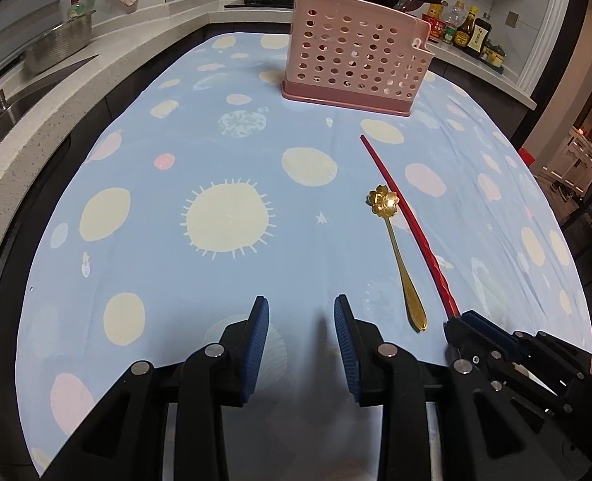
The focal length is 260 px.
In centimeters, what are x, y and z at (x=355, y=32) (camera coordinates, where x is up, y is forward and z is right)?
(22.6, 20.3, 6.4)

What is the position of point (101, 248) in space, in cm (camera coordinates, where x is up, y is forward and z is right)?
(-0.6, 14.8, -14.5)

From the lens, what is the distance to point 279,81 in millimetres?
305

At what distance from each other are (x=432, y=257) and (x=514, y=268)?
4.49 inches

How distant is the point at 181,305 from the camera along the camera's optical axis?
0.458 ft

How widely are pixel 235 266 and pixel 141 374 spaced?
3.89 inches

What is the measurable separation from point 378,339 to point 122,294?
152 mm

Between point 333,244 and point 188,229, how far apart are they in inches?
4.01

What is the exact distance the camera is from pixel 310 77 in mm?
257

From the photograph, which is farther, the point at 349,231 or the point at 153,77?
the point at 153,77

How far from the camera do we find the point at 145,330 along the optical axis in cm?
12.7

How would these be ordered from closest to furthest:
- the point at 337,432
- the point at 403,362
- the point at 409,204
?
the point at 403,362 → the point at 337,432 → the point at 409,204

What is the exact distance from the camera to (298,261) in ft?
0.541

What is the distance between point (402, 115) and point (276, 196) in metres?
0.241

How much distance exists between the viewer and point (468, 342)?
124 millimetres

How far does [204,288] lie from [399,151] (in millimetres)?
233

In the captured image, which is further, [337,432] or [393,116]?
[393,116]

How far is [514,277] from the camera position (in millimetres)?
178

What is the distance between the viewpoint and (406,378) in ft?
0.204

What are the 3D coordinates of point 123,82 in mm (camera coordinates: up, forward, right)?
(247, 274, -276)

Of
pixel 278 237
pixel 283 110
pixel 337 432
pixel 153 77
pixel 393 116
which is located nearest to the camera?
pixel 337 432

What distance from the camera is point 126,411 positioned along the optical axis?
0.049 metres

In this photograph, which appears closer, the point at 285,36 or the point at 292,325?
the point at 292,325
